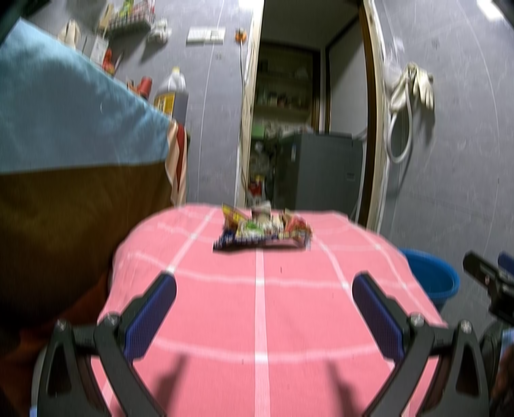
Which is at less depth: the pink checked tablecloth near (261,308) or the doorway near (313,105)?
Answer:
pink checked tablecloth
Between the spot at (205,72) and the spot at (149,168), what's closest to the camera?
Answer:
spot at (149,168)
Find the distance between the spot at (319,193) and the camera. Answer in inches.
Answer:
51.1
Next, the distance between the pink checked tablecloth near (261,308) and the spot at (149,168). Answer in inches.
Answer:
14.5
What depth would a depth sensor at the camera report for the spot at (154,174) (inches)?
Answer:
17.5
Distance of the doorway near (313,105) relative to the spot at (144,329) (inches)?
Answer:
92.9
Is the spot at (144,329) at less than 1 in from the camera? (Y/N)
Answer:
N
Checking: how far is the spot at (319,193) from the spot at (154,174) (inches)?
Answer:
42.0
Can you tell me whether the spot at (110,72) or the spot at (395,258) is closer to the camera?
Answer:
spot at (395,258)
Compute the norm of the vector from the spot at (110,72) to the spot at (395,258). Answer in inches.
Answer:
40.2
